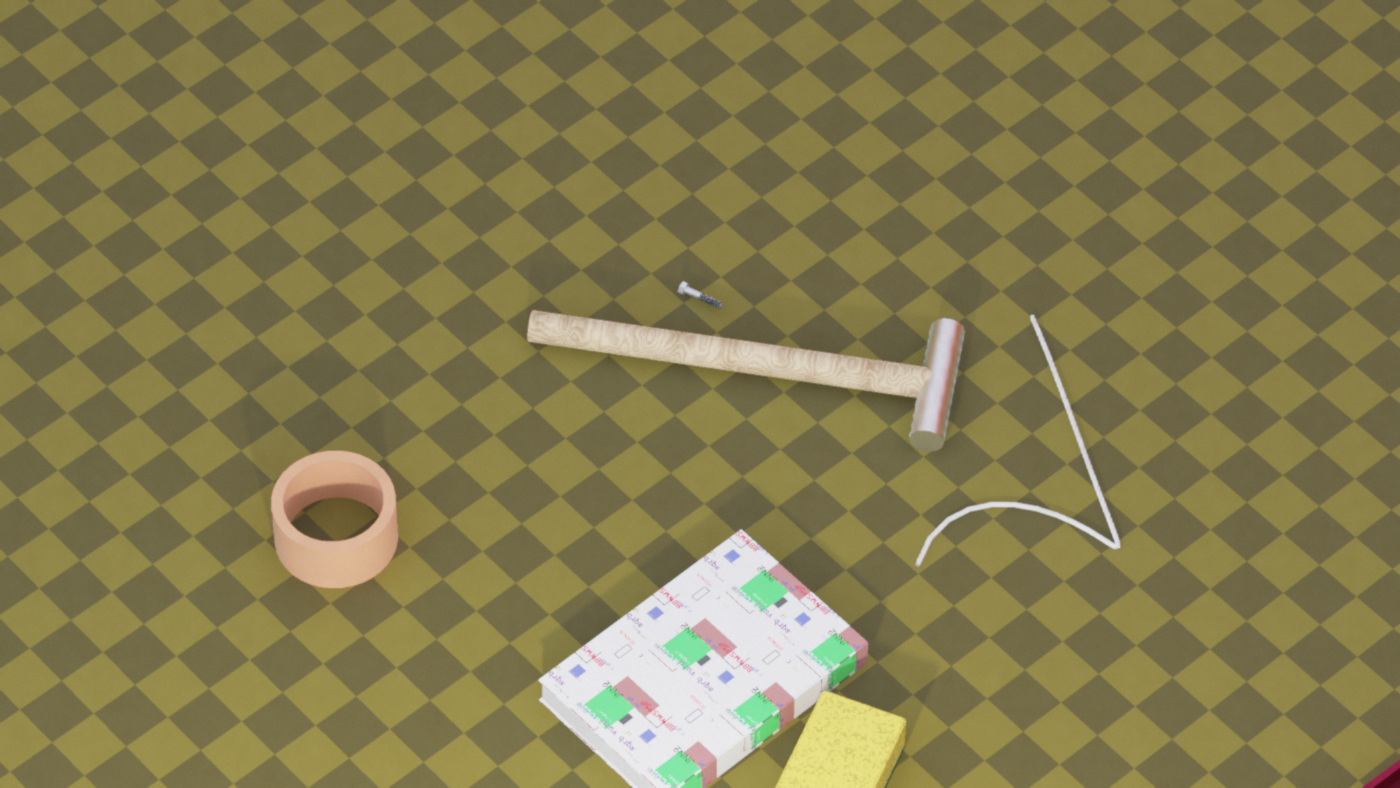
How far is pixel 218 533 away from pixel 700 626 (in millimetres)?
382

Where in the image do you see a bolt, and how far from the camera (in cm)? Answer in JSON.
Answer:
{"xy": [698, 295], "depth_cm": 441.9}

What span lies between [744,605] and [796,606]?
3.9cm

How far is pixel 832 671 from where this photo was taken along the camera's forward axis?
164.72 inches

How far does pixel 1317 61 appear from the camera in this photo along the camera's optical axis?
4576 mm

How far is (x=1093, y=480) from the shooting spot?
14.164 ft

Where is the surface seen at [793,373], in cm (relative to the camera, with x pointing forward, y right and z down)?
(436.1, 7.2, -1.6)

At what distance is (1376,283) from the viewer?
4.44 metres

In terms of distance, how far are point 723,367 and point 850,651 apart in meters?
0.29

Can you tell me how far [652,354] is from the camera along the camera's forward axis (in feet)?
14.35

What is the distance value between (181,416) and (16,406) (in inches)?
5.05

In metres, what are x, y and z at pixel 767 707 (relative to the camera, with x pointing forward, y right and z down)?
(4.161, 0.050, 0.231)

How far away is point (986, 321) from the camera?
441.4 cm

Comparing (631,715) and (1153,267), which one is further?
(1153,267)

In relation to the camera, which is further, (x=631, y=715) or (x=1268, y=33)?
(x=1268, y=33)

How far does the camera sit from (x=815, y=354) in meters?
4.36

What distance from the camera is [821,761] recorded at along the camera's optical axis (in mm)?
4119
